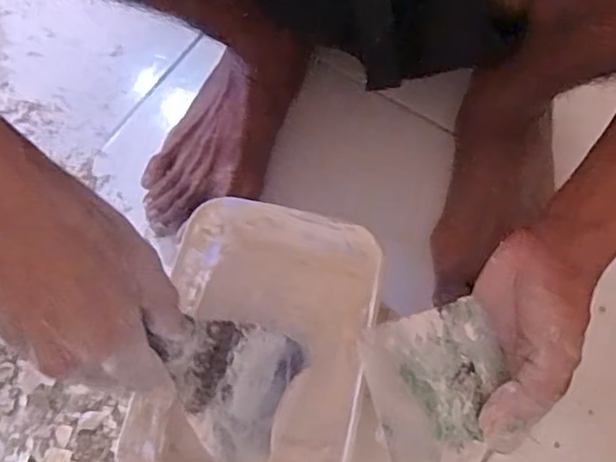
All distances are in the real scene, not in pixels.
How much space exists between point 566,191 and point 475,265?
11.7 cm

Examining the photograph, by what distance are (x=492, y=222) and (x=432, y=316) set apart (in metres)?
0.156

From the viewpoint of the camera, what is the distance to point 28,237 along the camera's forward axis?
251 mm

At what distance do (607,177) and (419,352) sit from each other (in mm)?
144

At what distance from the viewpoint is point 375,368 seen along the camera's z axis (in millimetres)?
299

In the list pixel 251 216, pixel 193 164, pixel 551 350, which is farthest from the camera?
pixel 193 164

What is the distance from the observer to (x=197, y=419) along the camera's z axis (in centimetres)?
35.9

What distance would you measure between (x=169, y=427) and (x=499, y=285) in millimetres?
244

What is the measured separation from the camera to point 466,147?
48.1 cm

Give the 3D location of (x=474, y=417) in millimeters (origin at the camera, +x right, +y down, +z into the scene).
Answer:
(89, 100, 326)

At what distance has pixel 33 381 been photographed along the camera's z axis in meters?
0.472

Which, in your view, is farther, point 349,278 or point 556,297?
point 349,278

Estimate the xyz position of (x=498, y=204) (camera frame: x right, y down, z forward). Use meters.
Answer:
(0.144, -0.020, 0.464)

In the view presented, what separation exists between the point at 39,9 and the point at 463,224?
44.9cm

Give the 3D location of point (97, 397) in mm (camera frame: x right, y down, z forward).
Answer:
(-157, 124, 464)

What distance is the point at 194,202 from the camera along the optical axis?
0.490m

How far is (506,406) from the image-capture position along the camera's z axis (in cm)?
32.1

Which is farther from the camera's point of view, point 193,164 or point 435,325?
point 193,164

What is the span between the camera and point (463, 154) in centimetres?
48.1

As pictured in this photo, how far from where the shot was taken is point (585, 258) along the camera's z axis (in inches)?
13.00

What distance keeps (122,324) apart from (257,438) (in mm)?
152

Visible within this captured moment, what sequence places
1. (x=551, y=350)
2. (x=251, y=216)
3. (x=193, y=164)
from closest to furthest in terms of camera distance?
(x=551, y=350)
(x=251, y=216)
(x=193, y=164)

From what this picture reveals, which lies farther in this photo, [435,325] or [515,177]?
[515,177]
